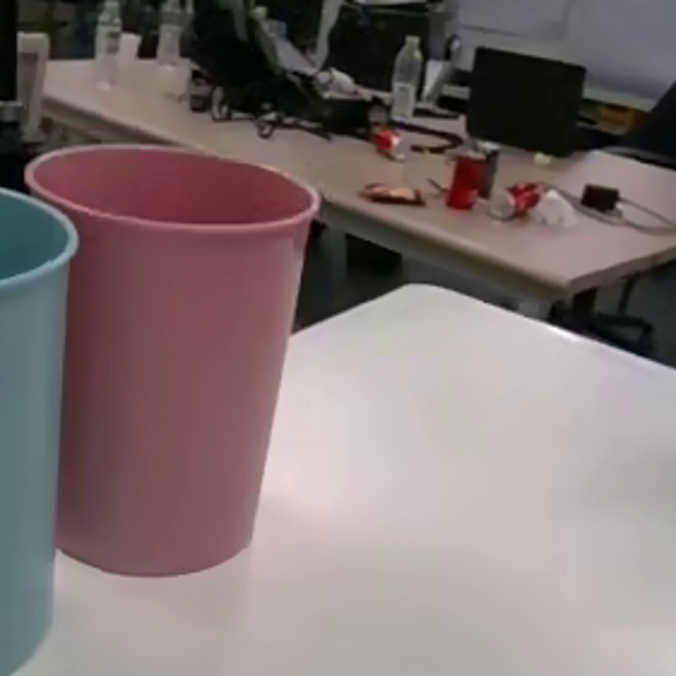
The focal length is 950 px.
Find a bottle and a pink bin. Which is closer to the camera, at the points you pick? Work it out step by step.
Bottle: at (407, 78), depth: about 243.7 cm
Pink bin: at (181, 304), depth: about 48.4 cm
Comparison: 48.4 < 243.7
Closer to the camera: pink bin
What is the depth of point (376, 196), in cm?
176.0
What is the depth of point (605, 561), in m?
0.649
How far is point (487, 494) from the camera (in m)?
0.711
